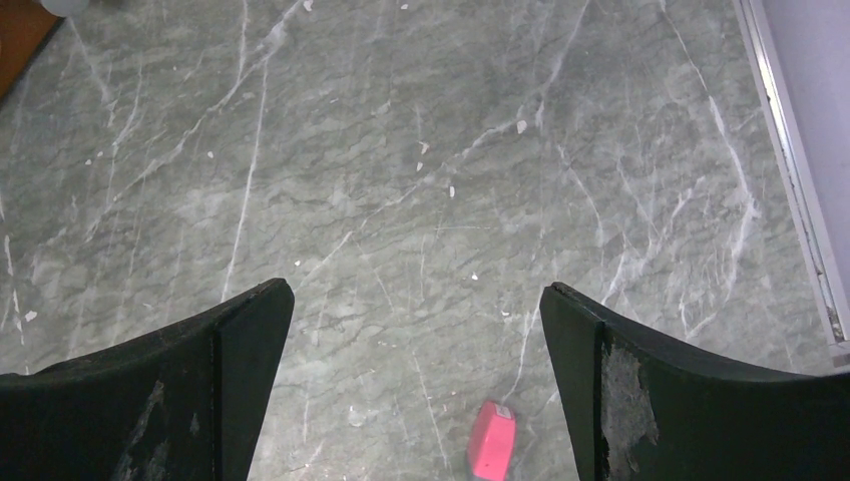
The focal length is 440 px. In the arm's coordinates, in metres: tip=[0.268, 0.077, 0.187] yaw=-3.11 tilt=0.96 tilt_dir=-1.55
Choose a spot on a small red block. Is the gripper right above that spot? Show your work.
Small red block: pixel (488, 451)
Going straight down, the gripper lands at: (423, 285)
Gap right in the image ≈ 0.043 m
Gap up in the image ≈ -0.106 m
Image right, in the arm's axes = (cos(yaw), sin(yaw)) = (cos(-3.11), sin(-3.11)) = (-1.000, -0.032)
Image up, in the arm's axes = (-sin(yaw), cos(yaw)) = (0.032, -1.000)
Move = gap right × image right + gap up × image up = 0.043 × (-1.000, -0.032) + (-0.106) × (0.032, -1.000) = (-0.046, 0.105) m
New position = tip + move = (0.268, 0.077) + (-0.046, 0.105) = (0.222, 0.182) m
Length of the move = √((-0.046)² + 0.105²) = 0.115 m
Lined up (within 0.02 m)? 0.115 ≥ 0.02, so no
